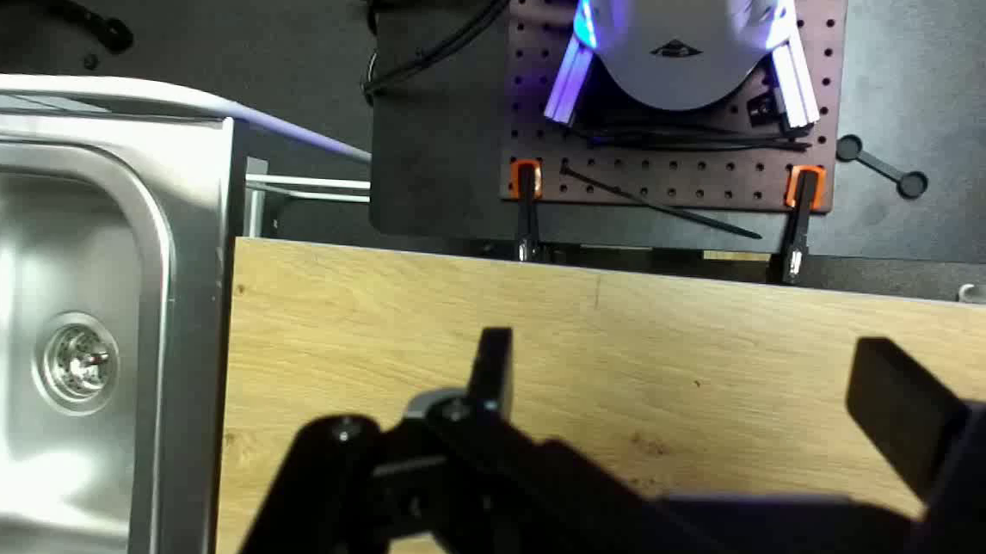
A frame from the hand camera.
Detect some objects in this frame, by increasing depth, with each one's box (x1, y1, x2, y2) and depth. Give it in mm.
- orange black clamp: [780, 166, 826, 285], 558 mm
- orange black clamp: [511, 160, 542, 262], 617 mm

